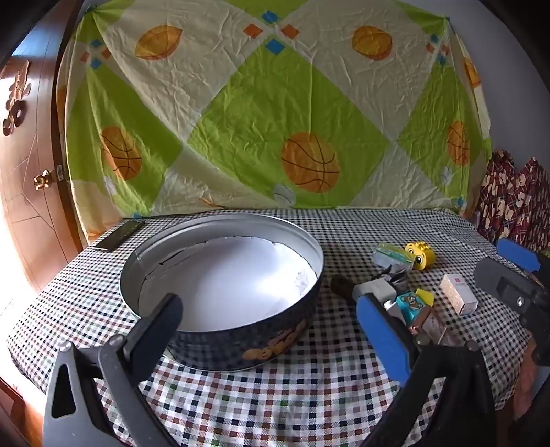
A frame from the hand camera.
> is point column 336, row 81 nearer to camera compared to point column 265, row 354
no
> What's the distance between point column 265, row 354 and point column 327, row 102 (centimetres)? Roughly is fine.
approximately 52 cm
> From point column 336, row 81, how far is point column 168, row 96 (centimetres)? Roughly is fine.
approximately 41 cm
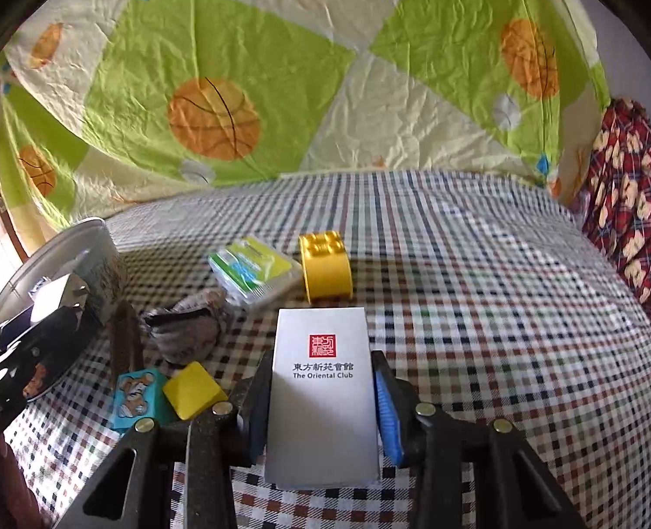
> is point column 326, row 245 nearer to camera compared to point column 251, row 106
yes
> What's the distance between point column 118, row 212 and point column 474, row 263 (centimetres)? Roughly is fine.
approximately 65 cm
> From point column 251, row 106, how far is point column 331, row 288 (centimetres)? Roughly is fine.
approximately 33 cm
